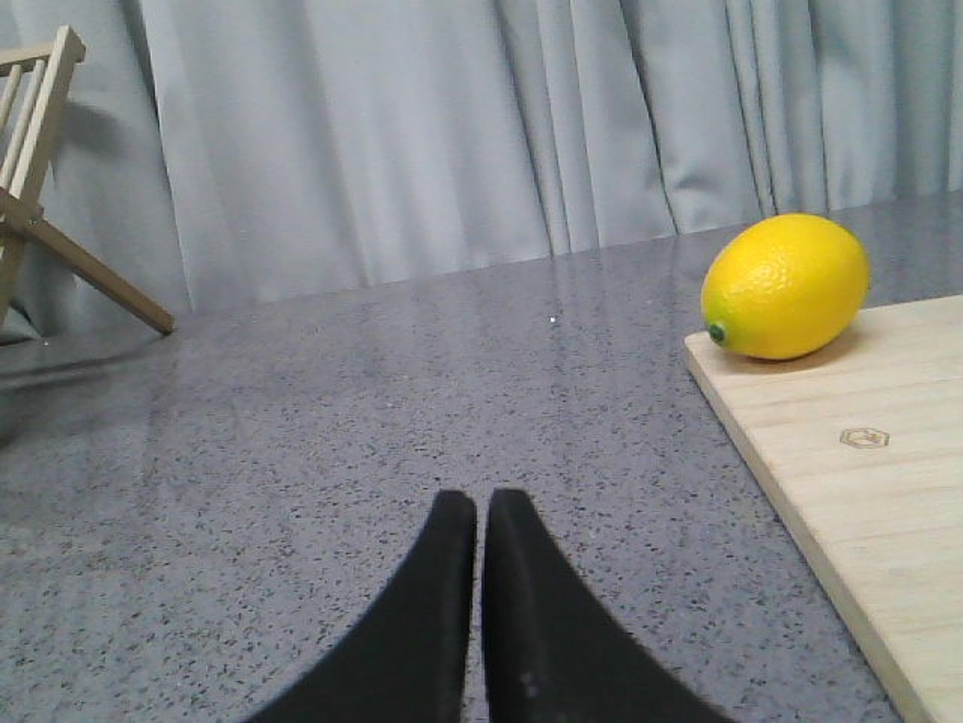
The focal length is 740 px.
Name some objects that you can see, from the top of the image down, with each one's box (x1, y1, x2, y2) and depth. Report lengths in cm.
- white curtain: [0, 0, 963, 337]; 69.7 cm
- yellow lemon: [701, 214, 870, 360]; 33.4 cm
- wooden cutting board: [685, 295, 963, 723]; 28.4 cm

